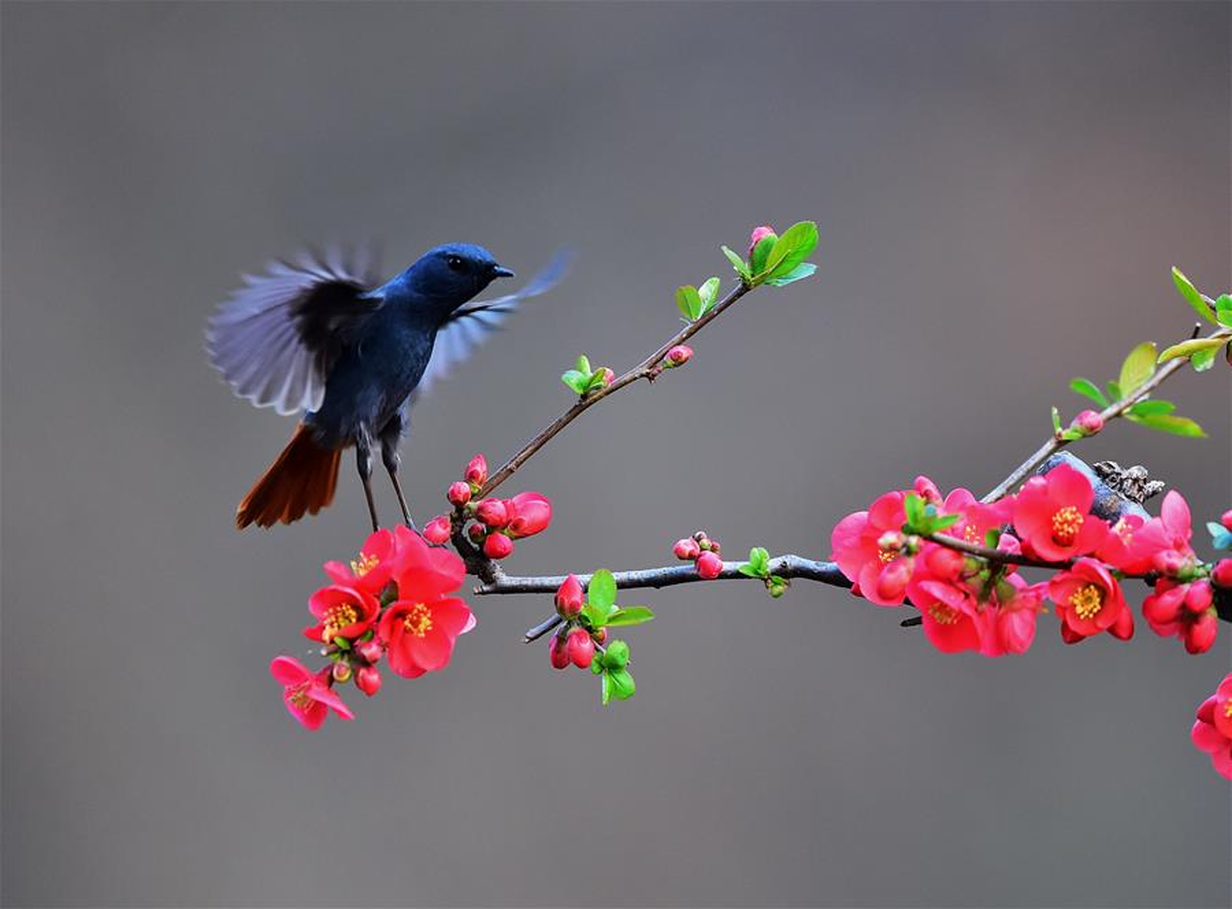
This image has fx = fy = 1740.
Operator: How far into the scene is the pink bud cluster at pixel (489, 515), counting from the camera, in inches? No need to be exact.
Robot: 21
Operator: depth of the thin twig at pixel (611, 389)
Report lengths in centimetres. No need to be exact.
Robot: 53
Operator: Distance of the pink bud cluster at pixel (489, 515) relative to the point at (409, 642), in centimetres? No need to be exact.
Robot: 5
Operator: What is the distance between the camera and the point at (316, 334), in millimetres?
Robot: 744
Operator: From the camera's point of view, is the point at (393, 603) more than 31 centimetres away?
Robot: yep
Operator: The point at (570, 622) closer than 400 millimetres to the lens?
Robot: nope
